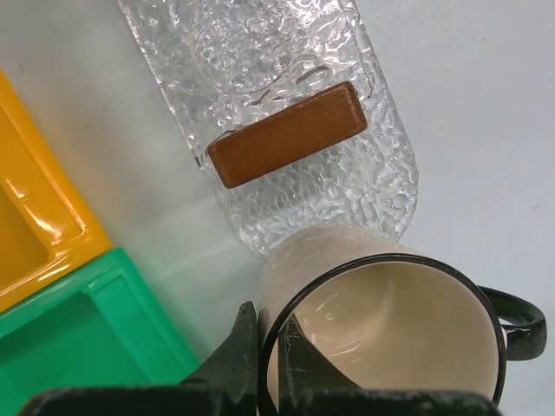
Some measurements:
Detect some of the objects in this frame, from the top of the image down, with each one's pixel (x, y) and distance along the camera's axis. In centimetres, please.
- clear textured plastic tray: [221, 67]; 19.6 cm
- brown wooden block: [330, 116]; 12.3 cm
- orange plastic tray: [48, 231]; 18.2 cm

